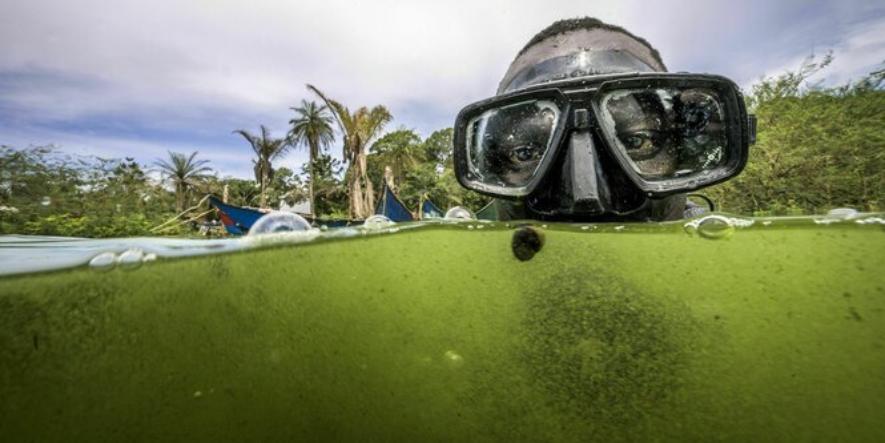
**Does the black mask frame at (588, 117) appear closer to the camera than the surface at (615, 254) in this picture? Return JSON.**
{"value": false}

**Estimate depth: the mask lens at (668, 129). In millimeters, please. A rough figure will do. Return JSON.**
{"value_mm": 246}

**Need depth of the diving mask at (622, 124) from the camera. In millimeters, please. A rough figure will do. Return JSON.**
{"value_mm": 245}

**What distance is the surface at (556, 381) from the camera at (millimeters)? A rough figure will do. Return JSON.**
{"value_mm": 127}

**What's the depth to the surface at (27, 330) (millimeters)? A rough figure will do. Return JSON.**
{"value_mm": 140}

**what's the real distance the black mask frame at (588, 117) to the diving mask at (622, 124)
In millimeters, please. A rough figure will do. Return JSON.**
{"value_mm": 35}

